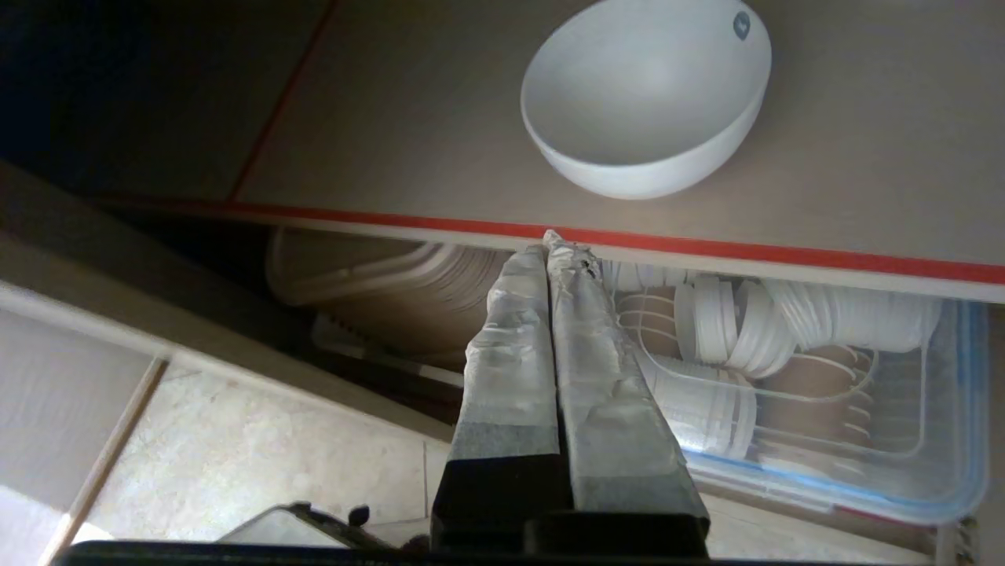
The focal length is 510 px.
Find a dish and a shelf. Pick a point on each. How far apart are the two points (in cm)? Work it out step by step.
Dish: at (640, 111), depth ≈ 27.8 cm
Shelf: at (440, 134), depth ≈ 35.8 cm
Gap across the image ≈ 12.1 cm
Depth gap = 35.8 − 27.8 = 8.0 cm
Total distance = √(gap across the image² + depth gap²) = √(12.1² + 8.0²) = 14.5 cm
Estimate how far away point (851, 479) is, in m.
0.35
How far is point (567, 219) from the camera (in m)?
0.29
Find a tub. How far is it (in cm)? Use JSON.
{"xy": [954, 440], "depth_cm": 34.3}
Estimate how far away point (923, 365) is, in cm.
40.2
